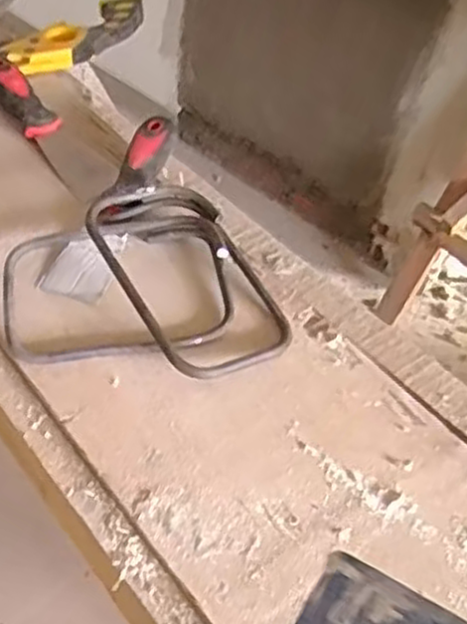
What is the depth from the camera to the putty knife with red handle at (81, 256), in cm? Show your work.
Edge pixels: (174, 122), (60, 295)
Physical size across the line of sight ≈ 16.2 cm
Apparent size = √((174 − 60)² + (295 − 122)²) = 207 px
Focal length ≈ 770 px
Distance from the camera = focal length × physical size ÷ apparent size = 770 × 16.2 ÷ 207 = 60.3 cm
